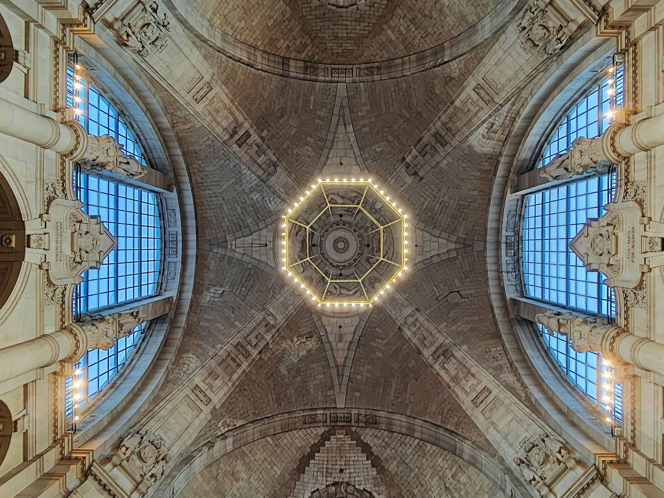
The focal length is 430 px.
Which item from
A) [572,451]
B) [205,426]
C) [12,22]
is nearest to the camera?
[12,22]

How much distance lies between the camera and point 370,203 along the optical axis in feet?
57.4

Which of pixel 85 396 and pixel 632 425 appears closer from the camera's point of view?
pixel 632 425

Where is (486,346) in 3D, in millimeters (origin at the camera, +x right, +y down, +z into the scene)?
(6052, 3822, 16390)

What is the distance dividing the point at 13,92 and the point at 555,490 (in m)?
17.3

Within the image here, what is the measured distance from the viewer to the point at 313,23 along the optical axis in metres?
16.1

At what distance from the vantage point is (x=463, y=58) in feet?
50.0

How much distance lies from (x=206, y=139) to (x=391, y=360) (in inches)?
446

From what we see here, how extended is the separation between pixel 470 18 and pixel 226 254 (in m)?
12.7

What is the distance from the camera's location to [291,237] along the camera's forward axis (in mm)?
17733

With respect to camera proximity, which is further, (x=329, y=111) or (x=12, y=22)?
(x=329, y=111)

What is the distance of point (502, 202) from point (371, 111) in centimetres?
642

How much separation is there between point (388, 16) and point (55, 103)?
37.6ft

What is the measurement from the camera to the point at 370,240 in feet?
57.0

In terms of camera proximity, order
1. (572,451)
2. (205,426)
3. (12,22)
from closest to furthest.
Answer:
(12,22) → (572,451) → (205,426)

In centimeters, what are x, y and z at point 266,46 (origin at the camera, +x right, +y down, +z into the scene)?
(-244, -759, 1607)

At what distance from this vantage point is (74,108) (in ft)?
38.6

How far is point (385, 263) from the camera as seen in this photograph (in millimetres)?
17458

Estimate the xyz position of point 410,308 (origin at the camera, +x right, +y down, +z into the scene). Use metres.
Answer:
(3.21, 2.41, 17.23)

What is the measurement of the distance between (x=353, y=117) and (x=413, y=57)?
317cm

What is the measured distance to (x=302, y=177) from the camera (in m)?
17.5

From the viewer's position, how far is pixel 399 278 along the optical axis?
17297mm

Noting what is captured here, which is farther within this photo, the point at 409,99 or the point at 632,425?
the point at 409,99
